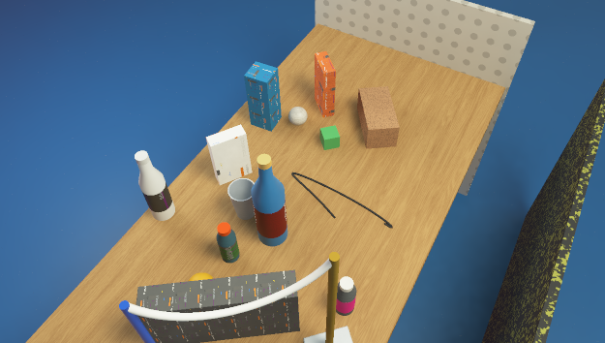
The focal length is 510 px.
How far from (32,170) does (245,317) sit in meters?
1.592

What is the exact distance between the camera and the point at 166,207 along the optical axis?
1.318 metres

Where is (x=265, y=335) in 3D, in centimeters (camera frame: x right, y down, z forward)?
(-8.1, 36.5, 116.4)

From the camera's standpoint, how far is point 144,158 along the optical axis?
3.879 ft

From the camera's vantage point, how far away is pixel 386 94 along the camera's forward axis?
4.937 feet

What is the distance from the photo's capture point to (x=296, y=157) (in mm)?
1473

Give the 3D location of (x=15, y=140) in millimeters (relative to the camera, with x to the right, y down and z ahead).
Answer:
(-1290, -143, 2346)

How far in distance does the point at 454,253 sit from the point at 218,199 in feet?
3.307

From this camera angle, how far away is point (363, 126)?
4.910 ft

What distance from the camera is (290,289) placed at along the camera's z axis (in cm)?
86.4

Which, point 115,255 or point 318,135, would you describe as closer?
point 115,255

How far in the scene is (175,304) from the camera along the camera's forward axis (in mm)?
1019

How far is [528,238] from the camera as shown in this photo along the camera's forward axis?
1.671 meters

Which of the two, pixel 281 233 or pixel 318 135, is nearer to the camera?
pixel 281 233

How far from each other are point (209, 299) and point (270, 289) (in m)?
0.120

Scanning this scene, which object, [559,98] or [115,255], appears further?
[559,98]

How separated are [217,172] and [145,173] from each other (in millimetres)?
211
